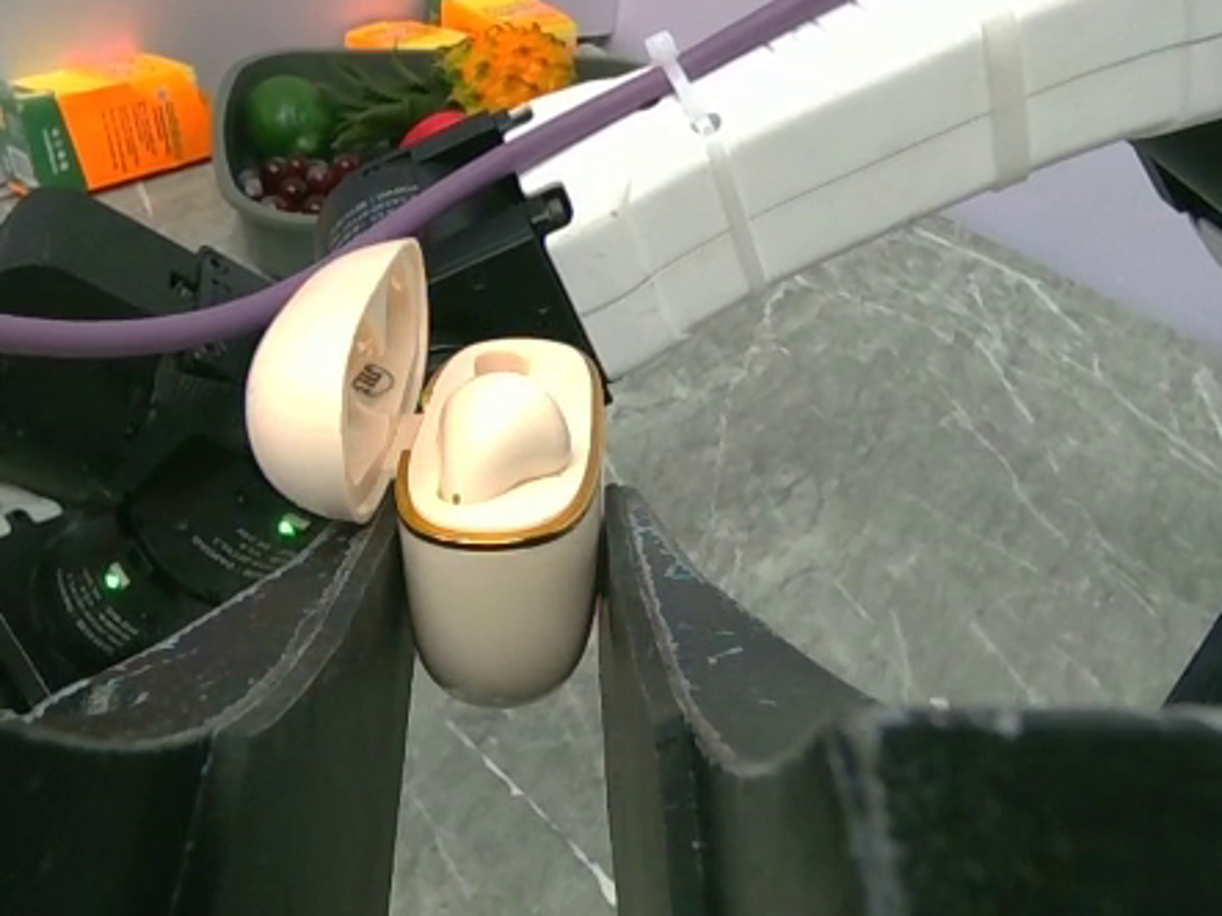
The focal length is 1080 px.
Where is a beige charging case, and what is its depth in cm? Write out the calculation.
Pixel: (492, 462)
Opposite edges: (312, 279), (591, 614)
Apparent span = sqrt((591 - 312)**2 + (614 - 279)**2) = 436 px
Real span ~ 5.0 cm
Distance = focal length * real span / apparent span = 1080 * 5.0 / 436 = 12.4 cm
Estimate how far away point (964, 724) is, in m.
0.034
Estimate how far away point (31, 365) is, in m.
0.245
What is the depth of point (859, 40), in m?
0.251
